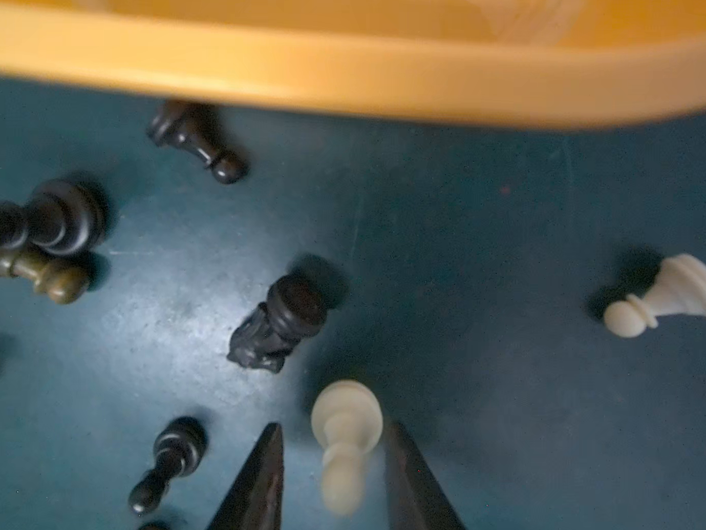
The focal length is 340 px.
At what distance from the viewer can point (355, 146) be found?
0.100 meters

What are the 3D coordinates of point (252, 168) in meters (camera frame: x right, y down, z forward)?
(-0.030, -0.027, 0.100)

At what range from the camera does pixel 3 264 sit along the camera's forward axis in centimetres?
8.7

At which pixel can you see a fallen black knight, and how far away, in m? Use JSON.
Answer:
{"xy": [277, 326], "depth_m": 0.093}

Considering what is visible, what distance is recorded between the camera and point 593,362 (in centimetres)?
11.2

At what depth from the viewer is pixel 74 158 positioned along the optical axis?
0.323 feet

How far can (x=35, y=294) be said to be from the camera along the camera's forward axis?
0.105 m

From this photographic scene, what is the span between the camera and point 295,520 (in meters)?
0.120

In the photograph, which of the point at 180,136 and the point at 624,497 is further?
the point at 624,497

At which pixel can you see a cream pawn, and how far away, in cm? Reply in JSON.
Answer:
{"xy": [346, 408], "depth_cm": 9.8}

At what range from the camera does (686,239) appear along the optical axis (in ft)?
0.349

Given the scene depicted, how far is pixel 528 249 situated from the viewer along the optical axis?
106 mm

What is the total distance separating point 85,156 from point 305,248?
7.4 centimetres

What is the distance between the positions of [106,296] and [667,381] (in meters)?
0.176

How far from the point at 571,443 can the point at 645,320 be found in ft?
0.138

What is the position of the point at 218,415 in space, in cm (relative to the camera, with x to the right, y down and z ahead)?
(-4.5, 4.7, 11.3)

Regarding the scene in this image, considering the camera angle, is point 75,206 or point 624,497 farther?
point 624,497
